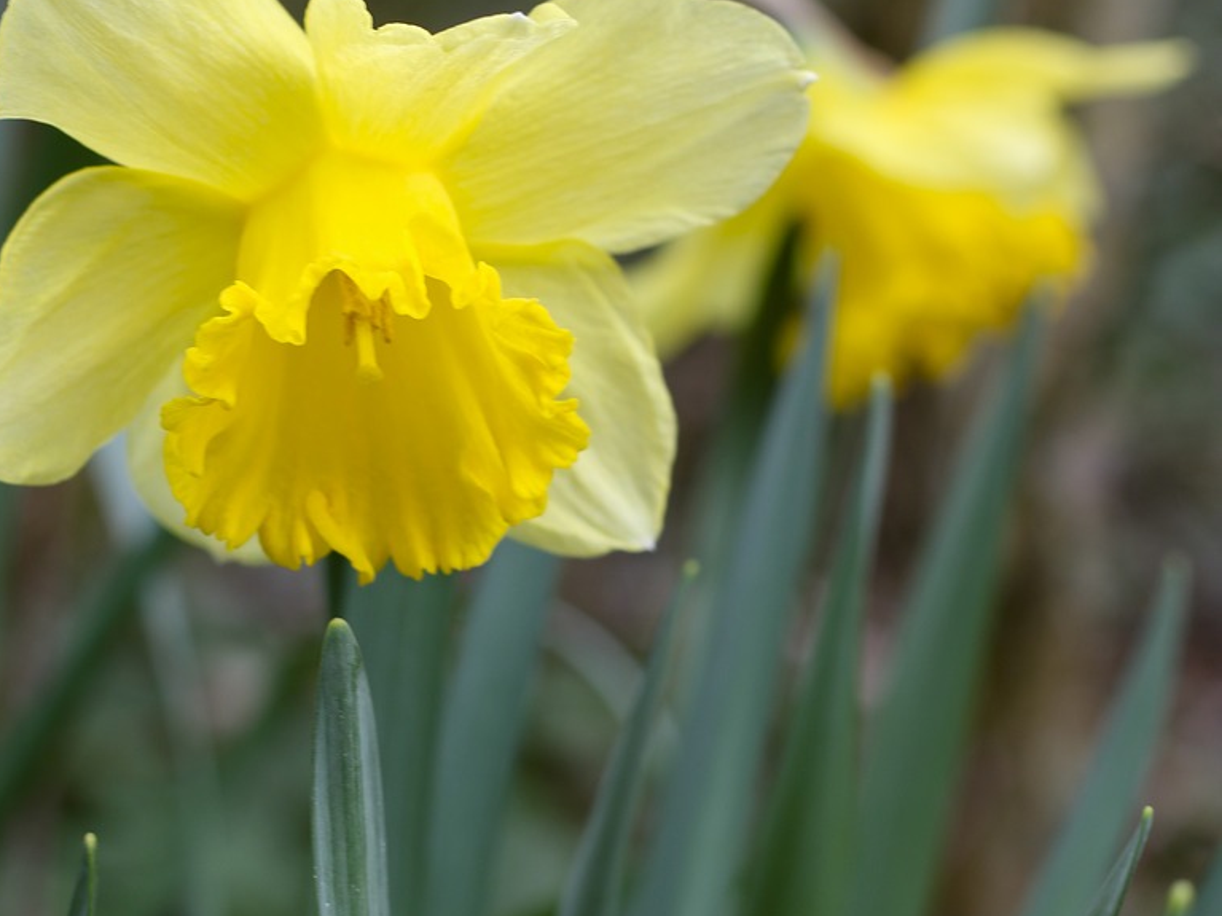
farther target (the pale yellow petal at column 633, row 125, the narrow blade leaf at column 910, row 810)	narrow blade leaf
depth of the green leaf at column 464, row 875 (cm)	28.3
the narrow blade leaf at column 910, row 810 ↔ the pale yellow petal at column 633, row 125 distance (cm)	10.8
